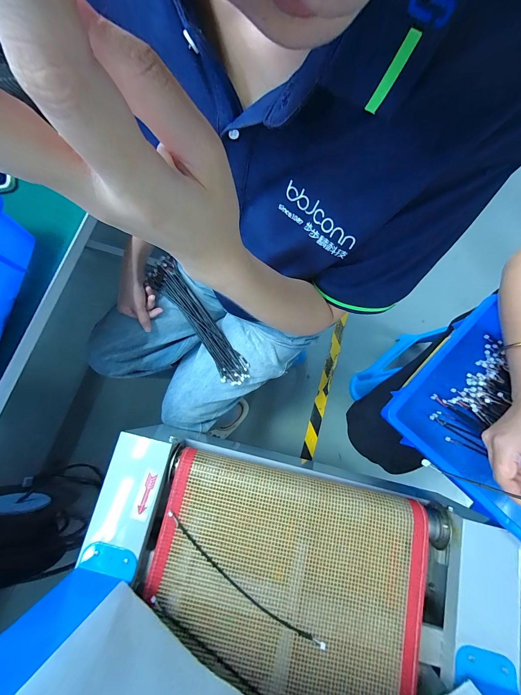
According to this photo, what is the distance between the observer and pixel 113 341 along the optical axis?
50.8 cm

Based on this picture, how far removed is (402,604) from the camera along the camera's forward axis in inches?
14.73

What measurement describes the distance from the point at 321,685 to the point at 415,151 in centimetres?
61.6

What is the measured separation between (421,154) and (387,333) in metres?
1.02

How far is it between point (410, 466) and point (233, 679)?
427 millimetres

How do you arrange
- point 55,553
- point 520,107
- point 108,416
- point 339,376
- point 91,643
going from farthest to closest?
point 339,376 → point 108,416 → point 55,553 → point 91,643 → point 520,107

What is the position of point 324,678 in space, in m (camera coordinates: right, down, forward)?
(0.087, 0.453, 0.362)

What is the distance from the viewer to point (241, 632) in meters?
0.38

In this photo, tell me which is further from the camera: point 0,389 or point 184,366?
point 184,366

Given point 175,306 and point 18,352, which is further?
point 175,306

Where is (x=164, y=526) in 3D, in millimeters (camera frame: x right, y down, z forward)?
(-146, 271, 400)

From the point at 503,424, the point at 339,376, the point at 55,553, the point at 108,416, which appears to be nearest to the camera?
the point at 503,424

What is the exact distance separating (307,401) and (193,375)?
1.889 ft

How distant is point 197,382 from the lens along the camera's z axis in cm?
54.7

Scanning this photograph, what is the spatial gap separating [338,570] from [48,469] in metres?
0.99

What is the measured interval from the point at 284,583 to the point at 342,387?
2.585 feet

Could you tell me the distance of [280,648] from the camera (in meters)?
0.37

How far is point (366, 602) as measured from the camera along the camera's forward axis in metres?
0.38

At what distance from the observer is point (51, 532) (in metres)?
0.79

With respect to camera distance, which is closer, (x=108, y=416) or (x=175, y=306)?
(x=175, y=306)

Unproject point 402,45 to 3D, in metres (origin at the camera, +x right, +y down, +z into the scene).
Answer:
(0.076, -0.161, 0.141)

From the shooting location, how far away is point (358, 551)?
1.327ft

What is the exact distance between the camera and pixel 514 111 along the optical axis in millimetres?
146
